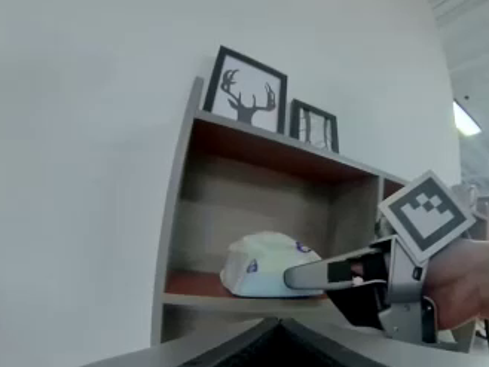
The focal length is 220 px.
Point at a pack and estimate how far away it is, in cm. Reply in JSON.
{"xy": [265, 266], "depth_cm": 27.1}
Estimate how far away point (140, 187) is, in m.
0.329
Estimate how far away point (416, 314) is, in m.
0.173
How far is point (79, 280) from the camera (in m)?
0.283
